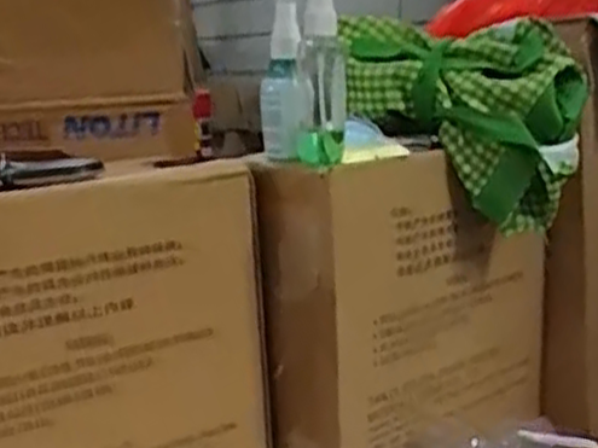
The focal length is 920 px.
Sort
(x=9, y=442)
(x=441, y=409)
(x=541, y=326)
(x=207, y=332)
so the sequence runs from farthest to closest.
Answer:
(x=541, y=326)
(x=441, y=409)
(x=207, y=332)
(x=9, y=442)

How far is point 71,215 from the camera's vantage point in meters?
0.629

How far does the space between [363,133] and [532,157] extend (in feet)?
0.442

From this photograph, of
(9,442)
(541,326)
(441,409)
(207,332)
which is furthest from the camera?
(541,326)

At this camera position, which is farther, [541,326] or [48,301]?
[541,326]

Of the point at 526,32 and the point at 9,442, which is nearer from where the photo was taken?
the point at 9,442

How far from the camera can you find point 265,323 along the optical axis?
72.5cm

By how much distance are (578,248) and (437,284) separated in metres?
0.177

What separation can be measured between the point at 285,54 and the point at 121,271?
8.26 inches

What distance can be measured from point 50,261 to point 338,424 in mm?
251

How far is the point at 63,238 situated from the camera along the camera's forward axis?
620 mm

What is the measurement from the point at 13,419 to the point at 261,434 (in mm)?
199

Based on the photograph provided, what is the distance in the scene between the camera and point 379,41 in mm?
806

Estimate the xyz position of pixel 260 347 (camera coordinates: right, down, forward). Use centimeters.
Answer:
(-3.1, 9.8, 72.6)

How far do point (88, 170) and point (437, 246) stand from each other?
28.5 cm

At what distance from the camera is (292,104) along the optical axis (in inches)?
27.48

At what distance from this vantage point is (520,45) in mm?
743

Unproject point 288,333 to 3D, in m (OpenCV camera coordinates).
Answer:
(-0.009, 0.087, 0.723)

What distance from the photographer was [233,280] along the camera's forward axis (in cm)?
70.0

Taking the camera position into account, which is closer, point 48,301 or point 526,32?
point 48,301

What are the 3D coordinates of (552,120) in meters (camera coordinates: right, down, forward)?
(0.196, -0.080, 0.708)

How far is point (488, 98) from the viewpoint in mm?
732

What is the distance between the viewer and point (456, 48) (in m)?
0.758
